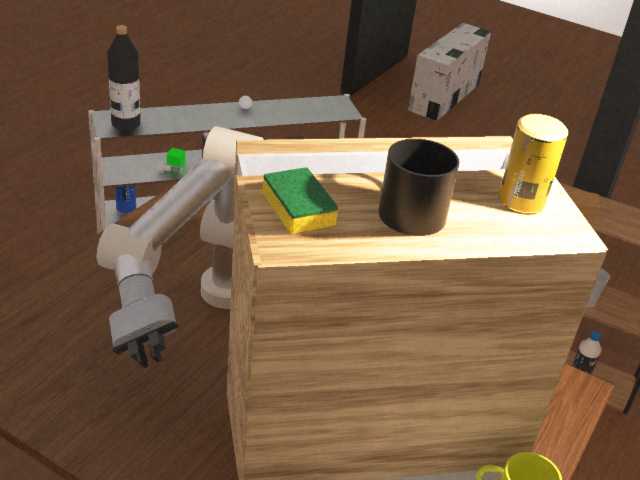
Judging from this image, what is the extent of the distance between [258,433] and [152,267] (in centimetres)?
40.0

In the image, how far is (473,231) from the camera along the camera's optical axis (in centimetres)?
111.7

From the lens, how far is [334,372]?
1.152m

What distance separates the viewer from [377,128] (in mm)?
4152

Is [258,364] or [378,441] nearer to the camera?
[258,364]

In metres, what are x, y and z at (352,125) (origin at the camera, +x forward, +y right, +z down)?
(4.152, 0.159, -0.559)

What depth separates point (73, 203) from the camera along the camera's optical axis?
342.1 centimetres

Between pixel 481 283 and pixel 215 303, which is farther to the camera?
pixel 215 303

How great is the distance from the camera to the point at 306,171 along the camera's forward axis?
1.138m

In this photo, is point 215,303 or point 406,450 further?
point 215,303

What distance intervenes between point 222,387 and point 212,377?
0.094 feet

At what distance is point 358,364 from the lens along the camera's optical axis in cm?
115.1

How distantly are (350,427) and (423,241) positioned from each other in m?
0.316

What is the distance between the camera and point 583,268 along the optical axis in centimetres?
112.0

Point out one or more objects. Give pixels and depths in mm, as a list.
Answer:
- sponge [299, 200]: 1082 mm

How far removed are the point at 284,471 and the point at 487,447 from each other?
0.319 m

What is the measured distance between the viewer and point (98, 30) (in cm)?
473.8

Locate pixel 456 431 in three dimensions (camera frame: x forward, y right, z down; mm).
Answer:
(1282, 206, 289)
